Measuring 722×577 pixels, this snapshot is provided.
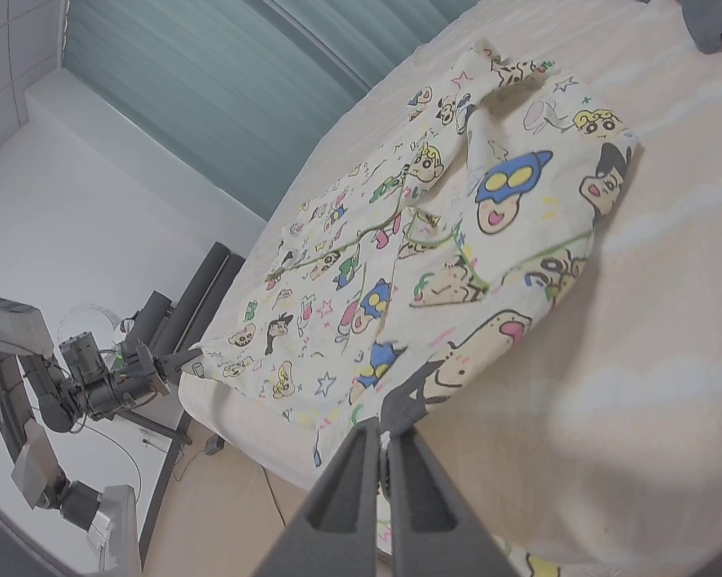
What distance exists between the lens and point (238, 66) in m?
1.45

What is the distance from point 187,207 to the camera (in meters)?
2.24

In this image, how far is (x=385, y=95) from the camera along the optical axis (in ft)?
2.77

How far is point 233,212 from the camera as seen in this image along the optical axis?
2497mm

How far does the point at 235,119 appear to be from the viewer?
1.79 meters

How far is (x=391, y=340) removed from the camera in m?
0.18

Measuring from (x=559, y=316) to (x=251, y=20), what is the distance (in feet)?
6.53

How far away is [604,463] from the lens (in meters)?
0.08

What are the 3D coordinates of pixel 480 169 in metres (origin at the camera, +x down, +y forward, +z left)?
(-0.085, 0.190, -0.087)

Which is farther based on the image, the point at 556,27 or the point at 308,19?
the point at 308,19

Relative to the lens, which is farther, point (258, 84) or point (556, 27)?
point (258, 84)

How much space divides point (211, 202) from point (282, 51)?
4.862 ft

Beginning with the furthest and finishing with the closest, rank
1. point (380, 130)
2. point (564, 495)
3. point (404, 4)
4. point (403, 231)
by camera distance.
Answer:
point (404, 4) > point (380, 130) > point (403, 231) > point (564, 495)

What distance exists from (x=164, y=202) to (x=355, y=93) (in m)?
1.81

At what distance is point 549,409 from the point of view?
4.07 inches

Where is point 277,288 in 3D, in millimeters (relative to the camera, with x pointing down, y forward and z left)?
(0, 471, 137)

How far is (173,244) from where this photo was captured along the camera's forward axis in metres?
2.19

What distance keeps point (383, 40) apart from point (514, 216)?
5.341 ft

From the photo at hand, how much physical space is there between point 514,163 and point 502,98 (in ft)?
0.48

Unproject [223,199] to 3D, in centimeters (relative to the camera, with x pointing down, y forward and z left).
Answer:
(-79.5, 244.1, 126.5)

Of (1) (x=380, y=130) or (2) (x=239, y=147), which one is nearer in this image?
(1) (x=380, y=130)

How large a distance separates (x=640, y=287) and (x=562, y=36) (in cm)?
36.0

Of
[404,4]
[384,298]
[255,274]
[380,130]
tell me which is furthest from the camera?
[404,4]
